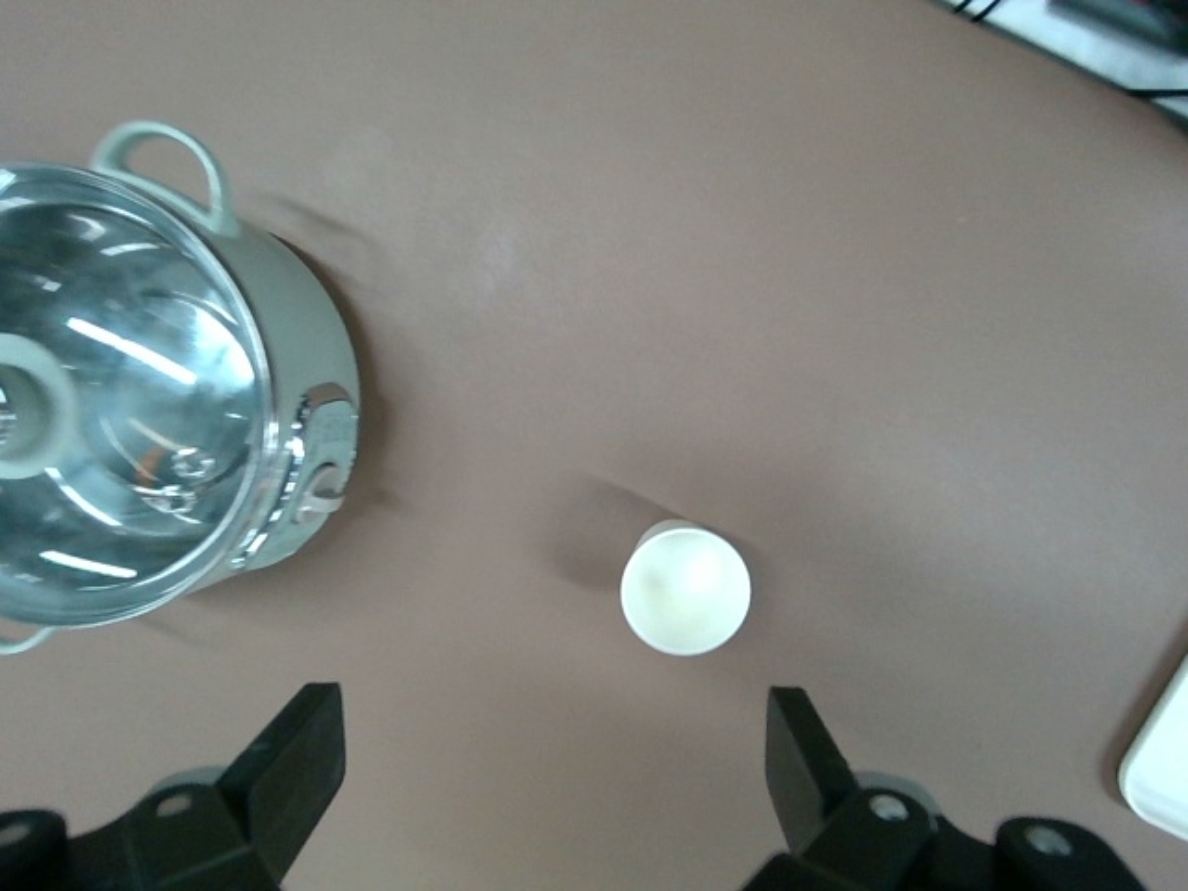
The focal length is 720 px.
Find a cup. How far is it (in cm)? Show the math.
Pixel: (687, 580)
Edge pixels: (656, 649), (714, 534)
Apparent size = sqrt((714 - 656)^2 + (649 - 534)^2) = 129 px
Actual size ≈ 7.7 cm
Depth = focal length * actual size / apparent size = 720 * 7.7 / 129 = 43.0 cm
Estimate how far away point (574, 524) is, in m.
0.509
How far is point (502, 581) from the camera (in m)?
0.515
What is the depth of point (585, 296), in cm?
49.1
